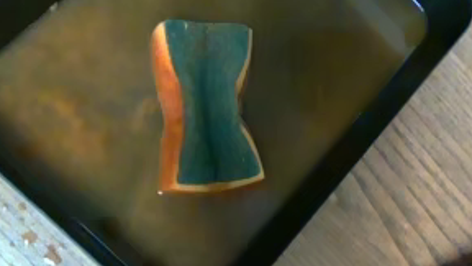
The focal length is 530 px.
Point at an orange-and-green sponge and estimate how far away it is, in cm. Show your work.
Location: (207, 105)
Edges: (204, 22), (211, 191)
Size in pixels = sqrt((211 - 204)^2 + (191 - 22)^2) = 169 px
Physical size ≈ 8.9 cm
Distance = focal length * physical size / size in pixels = 530 * 8.9 / 169 = 27.9 cm
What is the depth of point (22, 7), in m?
0.270
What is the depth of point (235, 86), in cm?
28.7
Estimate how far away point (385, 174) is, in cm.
34.3
